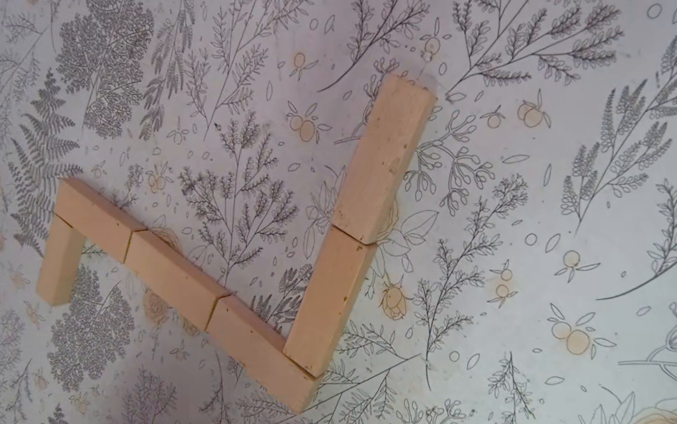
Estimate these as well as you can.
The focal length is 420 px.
> closer to camera: the surface at 329,80 or the surface at 596,220?
(A) the surface at 596,220
(B) the surface at 329,80
A
> Looking at this photo, what's the depth of the surface at 621,321?
(A) 4.9 inches
(B) 12.2 inches
(C) 19.2 inches
(D) 7.7 inches
D
> Quick one: depth of the surface at 582,5?
(A) 8.0 inches
(B) 5.0 inches
(C) 3.2 inches
(D) 12.7 inches
A
> Could you check if the surface at 657,13 is closer to the camera than 14 inches?
(A) No
(B) Yes
B
> is the surface at 381,141 closer than 14 inches to the camera
(A) No
(B) Yes
B
